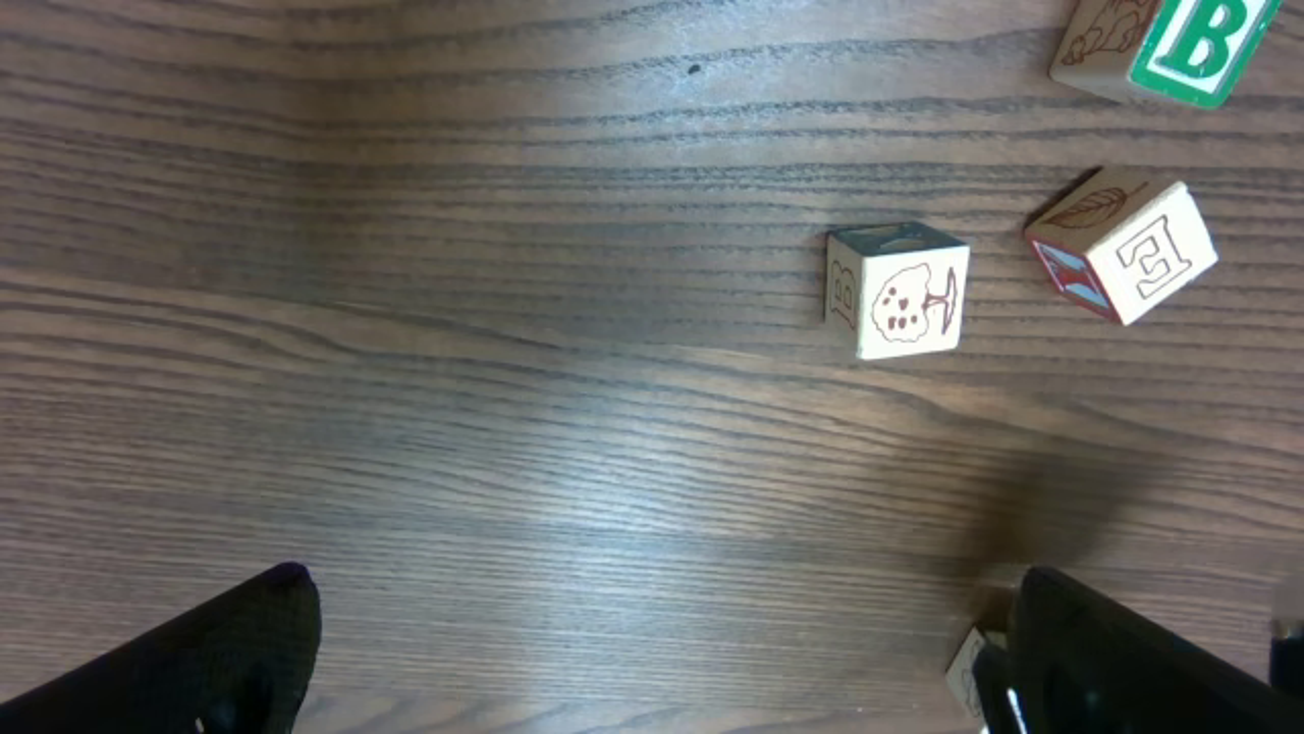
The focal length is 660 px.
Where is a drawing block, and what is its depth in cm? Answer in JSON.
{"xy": [899, 264], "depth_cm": 17.6}
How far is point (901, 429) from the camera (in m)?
0.234
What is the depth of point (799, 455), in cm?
23.4
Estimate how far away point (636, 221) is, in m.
0.193
